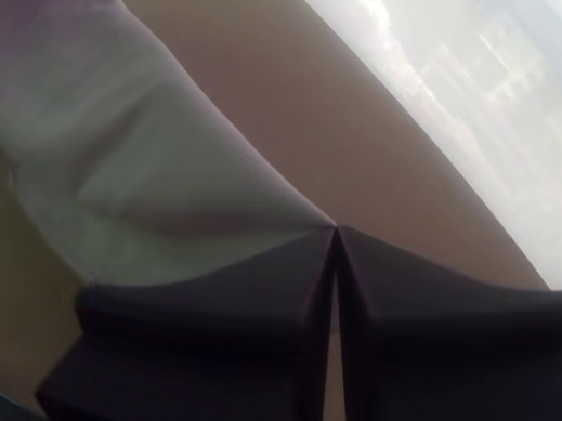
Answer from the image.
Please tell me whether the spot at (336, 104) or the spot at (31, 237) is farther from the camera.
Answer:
the spot at (336, 104)
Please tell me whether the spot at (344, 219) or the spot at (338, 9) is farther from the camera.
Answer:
the spot at (338, 9)
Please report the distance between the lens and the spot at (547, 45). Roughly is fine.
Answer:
approx. 450 millimeters
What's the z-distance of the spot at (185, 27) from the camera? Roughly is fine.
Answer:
approx. 462 millimeters
